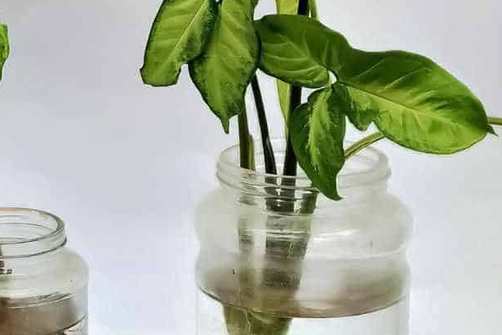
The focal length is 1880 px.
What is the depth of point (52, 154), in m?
0.954
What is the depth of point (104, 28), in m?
0.931
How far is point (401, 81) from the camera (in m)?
0.671
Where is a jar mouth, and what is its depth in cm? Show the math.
Position in the image: (260, 180)
Endpoints: (218, 170), (391, 172)
Size in the image = sqrt((391 - 218)**2 + (172 - 170)**2) = 173 px
Real size ~ 6.9 cm
Depth = focal length * real size / size in the image = 1880 * 6.9 / 173 = 75.0 cm
